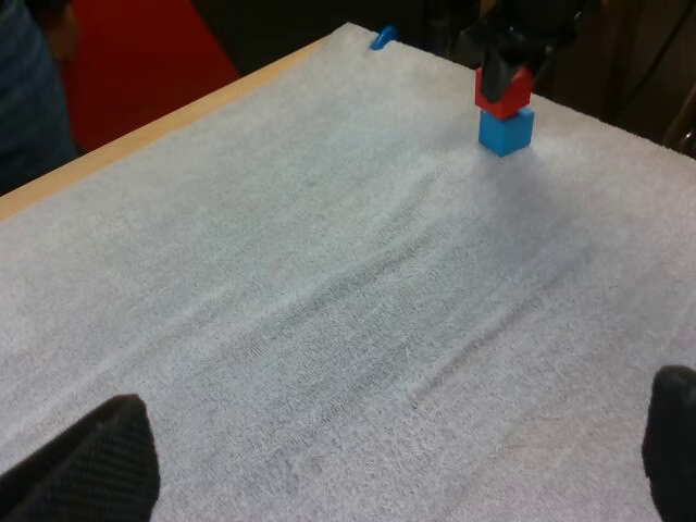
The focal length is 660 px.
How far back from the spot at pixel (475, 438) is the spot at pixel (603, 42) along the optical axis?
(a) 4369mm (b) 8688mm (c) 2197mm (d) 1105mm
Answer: d
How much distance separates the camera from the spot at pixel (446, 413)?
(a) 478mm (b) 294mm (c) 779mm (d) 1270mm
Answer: a
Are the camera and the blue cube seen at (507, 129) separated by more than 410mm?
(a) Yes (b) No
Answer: a
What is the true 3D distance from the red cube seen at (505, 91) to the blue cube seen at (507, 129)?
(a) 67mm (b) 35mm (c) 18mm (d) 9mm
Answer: a
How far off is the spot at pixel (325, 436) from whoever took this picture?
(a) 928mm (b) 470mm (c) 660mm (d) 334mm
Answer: b
